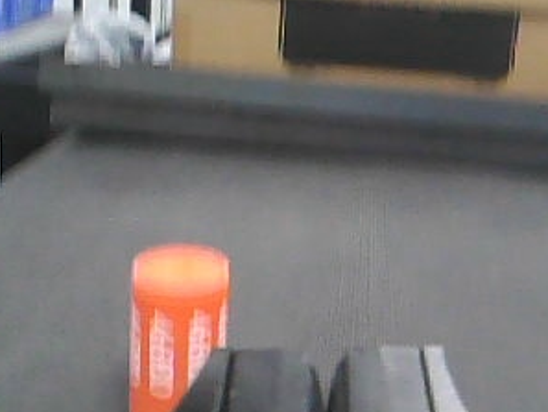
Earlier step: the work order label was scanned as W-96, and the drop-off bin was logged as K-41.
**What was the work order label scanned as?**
The work order label was scanned as W-96.

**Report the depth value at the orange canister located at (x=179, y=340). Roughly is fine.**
42cm

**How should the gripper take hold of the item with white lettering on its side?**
Close the fingers gently around its sides and keep it upright while lifting.

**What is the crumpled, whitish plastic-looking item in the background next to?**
A tan box-like object

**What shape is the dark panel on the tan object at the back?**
It is a wide rectangle.

